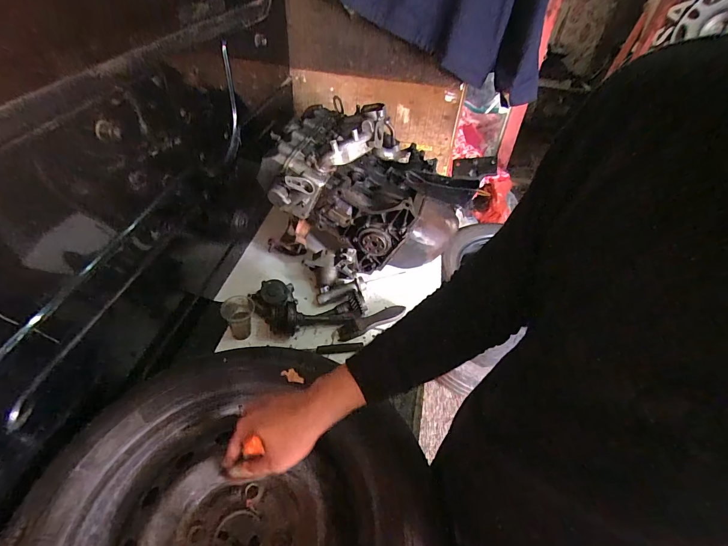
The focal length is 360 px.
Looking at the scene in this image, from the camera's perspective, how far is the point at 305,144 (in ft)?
2.80

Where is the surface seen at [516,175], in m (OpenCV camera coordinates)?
(1.054, -0.676, 2.463)

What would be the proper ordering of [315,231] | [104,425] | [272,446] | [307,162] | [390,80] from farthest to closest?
[390,80] > [315,231] > [307,162] > [104,425] > [272,446]

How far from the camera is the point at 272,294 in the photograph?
2.749 feet

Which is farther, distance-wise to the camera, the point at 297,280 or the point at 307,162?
the point at 297,280

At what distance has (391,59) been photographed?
3.203 feet

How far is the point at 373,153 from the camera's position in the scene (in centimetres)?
92.3

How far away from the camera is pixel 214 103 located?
0.88 metres

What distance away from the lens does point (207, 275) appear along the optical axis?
920 millimetres

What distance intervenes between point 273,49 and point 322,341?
0.87 meters

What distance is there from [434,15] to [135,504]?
3.782 ft

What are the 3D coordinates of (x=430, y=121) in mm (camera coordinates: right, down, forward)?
(208, -472, 1107)

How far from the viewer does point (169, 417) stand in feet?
1.72

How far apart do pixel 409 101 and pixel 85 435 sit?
42.05 inches

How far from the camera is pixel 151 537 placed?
0.45 meters

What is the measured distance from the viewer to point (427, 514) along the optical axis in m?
0.44

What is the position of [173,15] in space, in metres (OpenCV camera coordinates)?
(-0.399, -0.540, 0.745)

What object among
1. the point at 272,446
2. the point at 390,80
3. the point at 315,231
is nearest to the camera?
the point at 272,446

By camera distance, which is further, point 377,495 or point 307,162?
point 307,162

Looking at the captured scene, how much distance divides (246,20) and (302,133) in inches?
10.94

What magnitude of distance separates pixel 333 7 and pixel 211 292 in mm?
793

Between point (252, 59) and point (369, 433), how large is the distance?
1078 mm

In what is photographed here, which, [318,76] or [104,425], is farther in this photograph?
[318,76]
